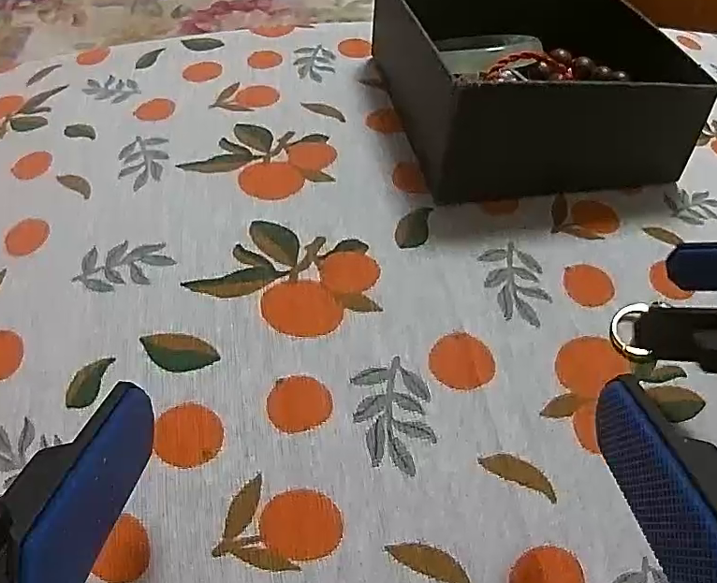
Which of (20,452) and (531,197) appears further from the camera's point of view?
(531,197)

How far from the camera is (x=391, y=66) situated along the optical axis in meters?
0.261

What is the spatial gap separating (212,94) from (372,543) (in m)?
0.224

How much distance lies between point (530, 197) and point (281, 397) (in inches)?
5.26

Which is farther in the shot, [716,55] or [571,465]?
[716,55]

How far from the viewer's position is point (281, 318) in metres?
0.189

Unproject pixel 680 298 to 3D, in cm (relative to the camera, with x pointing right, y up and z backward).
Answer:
(12.4, -0.6, -19.9)

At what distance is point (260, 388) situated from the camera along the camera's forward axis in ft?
0.563

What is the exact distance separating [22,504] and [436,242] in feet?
0.557

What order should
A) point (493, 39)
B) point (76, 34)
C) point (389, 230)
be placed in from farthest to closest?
point (76, 34)
point (493, 39)
point (389, 230)

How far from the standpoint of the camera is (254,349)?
0.593 ft

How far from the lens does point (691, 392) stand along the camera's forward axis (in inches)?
6.83

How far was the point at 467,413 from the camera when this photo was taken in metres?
0.170

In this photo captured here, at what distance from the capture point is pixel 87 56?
29.6cm

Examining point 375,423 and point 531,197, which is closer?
point 375,423

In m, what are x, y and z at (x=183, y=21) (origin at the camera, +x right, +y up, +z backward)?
(-0.349, 0.522, -1.004)

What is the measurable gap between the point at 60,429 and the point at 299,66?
222 mm

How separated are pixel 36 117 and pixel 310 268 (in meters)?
0.182

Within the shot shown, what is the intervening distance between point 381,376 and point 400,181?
9.3 cm

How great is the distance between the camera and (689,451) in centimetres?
8.4

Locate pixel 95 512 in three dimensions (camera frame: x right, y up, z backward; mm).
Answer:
(-46, -40, -88)

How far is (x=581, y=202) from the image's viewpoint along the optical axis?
0.764ft

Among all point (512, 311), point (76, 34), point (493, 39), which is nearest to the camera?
point (512, 311)
